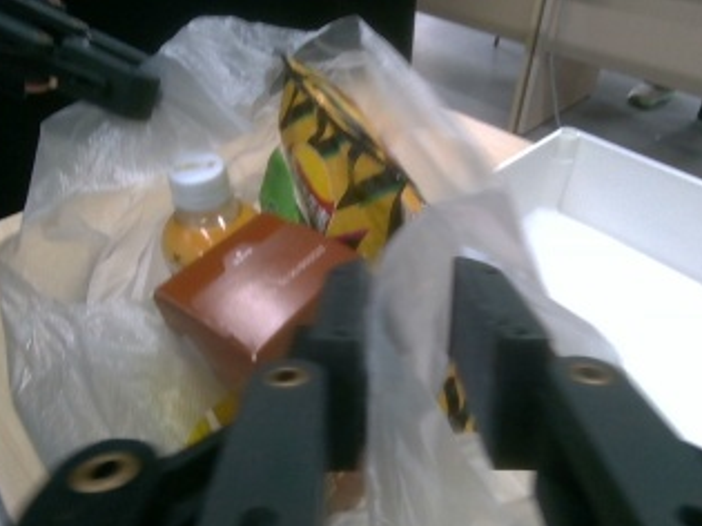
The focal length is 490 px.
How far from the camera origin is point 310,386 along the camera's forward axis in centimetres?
6.6

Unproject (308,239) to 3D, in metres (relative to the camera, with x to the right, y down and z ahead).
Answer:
(-0.015, -0.008, 0.176)

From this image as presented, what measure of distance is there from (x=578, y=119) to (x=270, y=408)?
2165 mm

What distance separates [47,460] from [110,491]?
315 mm

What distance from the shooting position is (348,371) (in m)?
0.08

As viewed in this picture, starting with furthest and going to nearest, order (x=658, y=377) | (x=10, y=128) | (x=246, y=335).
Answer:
(x=10, y=128) > (x=658, y=377) > (x=246, y=335)

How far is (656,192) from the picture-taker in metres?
0.40

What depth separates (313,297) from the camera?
15.8cm

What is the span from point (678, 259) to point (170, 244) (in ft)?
1.35

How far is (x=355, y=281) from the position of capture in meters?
0.10

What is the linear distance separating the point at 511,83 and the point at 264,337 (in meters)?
2.32

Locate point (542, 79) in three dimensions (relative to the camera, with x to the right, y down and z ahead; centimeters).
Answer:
(69.3, -66.4, 172.3)

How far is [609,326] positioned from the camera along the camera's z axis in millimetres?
376

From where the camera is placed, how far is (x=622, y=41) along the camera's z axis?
141.6cm

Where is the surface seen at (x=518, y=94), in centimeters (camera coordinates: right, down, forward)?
(61.0, -61.3, 174.1)

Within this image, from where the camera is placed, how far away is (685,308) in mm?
386

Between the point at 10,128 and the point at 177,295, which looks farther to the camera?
the point at 10,128

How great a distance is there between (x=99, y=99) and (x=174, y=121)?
0.144 feet

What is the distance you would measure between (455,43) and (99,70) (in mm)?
2609

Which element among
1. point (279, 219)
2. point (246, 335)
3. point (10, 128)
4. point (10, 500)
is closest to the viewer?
point (246, 335)

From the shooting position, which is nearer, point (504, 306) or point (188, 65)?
point (504, 306)

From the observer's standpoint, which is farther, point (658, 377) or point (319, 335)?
point (658, 377)

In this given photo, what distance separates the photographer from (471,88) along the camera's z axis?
7.030 ft
